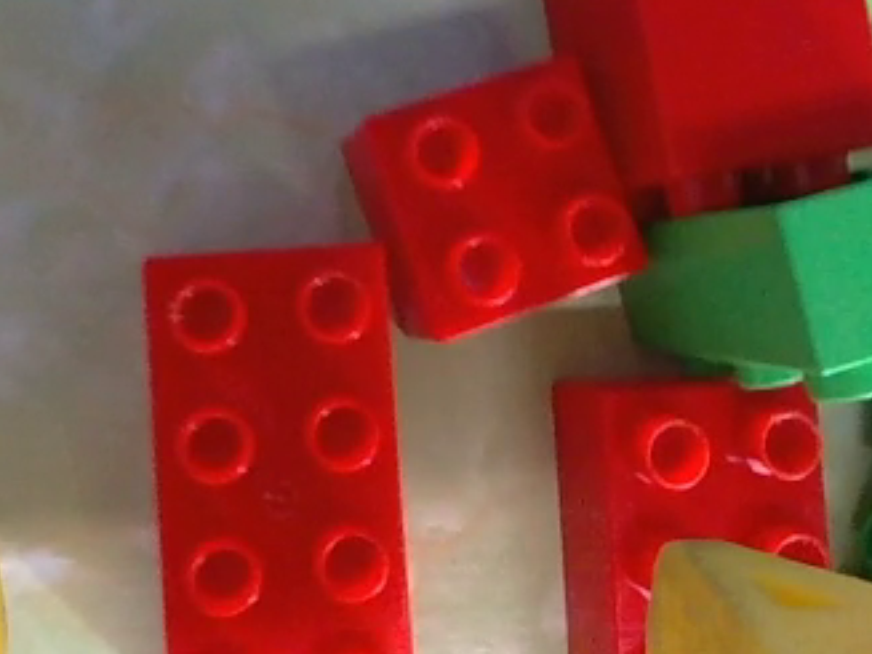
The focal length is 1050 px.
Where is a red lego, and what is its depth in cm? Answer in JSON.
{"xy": [268, 340], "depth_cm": 13.2}
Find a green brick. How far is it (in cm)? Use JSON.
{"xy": [836, 281], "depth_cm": 11.5}
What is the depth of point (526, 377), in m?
0.158
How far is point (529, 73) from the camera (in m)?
0.141
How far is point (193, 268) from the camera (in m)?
0.132
